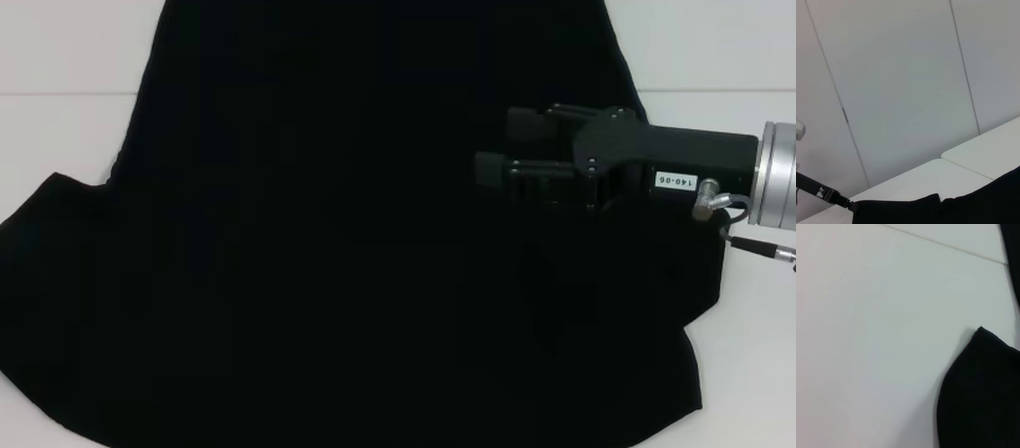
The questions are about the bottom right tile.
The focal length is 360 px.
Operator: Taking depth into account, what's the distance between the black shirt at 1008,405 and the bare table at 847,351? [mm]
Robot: 130 millimeters
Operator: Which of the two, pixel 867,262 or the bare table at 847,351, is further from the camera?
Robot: pixel 867,262
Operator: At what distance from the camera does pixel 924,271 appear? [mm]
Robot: 351 millimeters
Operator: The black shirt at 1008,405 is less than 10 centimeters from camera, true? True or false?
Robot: false
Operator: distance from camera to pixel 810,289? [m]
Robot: 0.287 meters
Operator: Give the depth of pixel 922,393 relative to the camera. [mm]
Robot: 262 millimeters
